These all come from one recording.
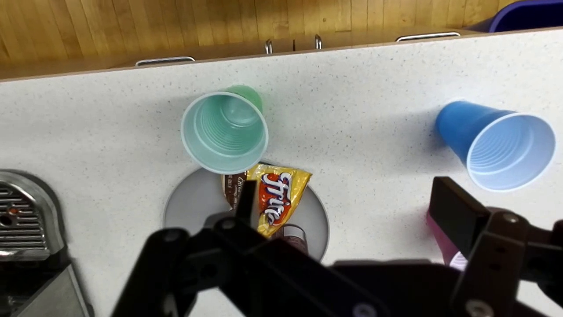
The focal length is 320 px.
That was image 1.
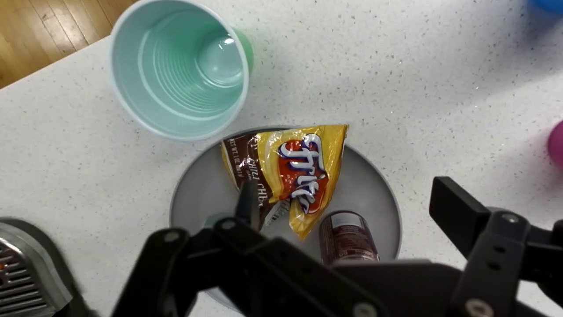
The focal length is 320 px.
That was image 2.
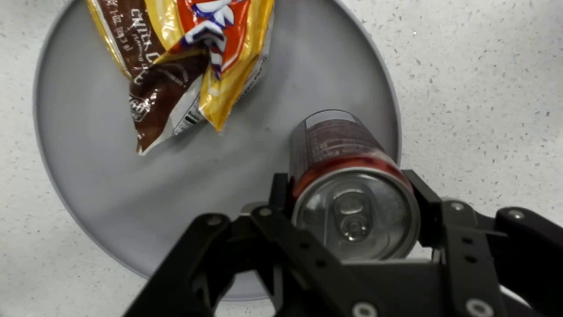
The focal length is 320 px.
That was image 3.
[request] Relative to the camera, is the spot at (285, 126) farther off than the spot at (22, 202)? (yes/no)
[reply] no
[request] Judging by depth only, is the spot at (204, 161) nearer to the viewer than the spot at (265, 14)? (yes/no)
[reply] no
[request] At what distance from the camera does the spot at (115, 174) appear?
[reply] Roughly 260 millimeters.
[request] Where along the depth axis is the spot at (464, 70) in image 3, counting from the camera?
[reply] 212 millimeters.
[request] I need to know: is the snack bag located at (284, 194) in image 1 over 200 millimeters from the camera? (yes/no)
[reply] yes
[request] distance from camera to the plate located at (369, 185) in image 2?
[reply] Estimated at 345 millimeters.
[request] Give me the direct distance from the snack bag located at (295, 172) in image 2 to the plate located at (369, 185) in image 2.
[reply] approx 86 millimeters
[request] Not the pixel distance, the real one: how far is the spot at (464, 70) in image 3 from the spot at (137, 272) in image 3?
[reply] I get 299 millimeters.
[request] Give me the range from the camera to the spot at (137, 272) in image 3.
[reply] I'd say 277 millimeters.
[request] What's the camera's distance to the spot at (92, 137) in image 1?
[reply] Maybe 470 millimeters.
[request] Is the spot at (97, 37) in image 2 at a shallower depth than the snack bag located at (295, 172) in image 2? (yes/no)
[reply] no
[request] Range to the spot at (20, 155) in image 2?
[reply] The camera is 377 millimeters from the spot at (20, 155) in image 2.
